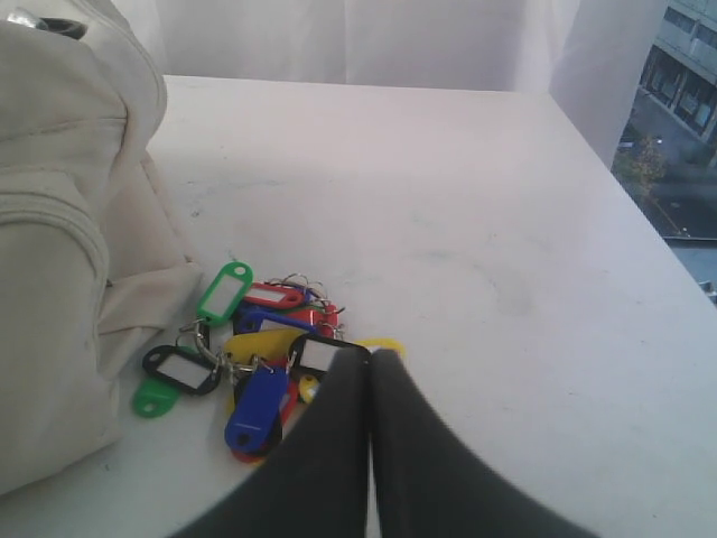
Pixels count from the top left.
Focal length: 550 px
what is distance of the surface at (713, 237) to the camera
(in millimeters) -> 1676 mm
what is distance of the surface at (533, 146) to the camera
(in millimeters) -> 583 mm
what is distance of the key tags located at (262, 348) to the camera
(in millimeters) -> 313 mm
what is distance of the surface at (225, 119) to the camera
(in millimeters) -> 604 mm
